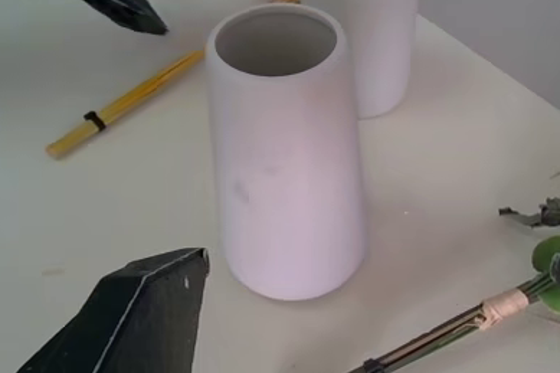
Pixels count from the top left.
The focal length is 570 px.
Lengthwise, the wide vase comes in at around 15cm.
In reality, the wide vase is 6cm wide.
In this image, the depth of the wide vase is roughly 23cm.
